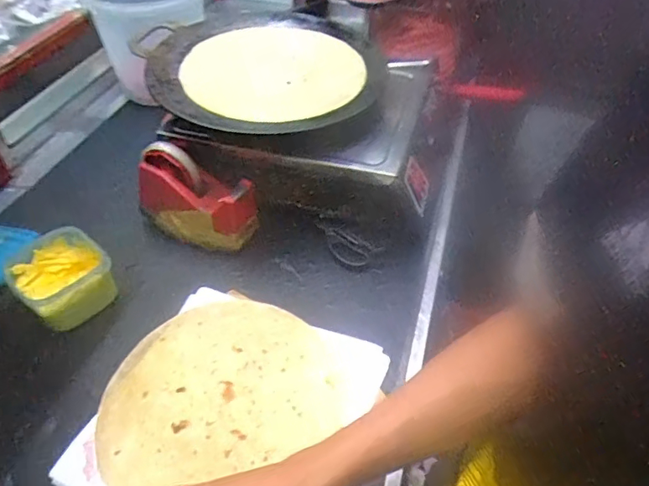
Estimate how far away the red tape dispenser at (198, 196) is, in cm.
65.8
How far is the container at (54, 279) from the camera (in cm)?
60.1
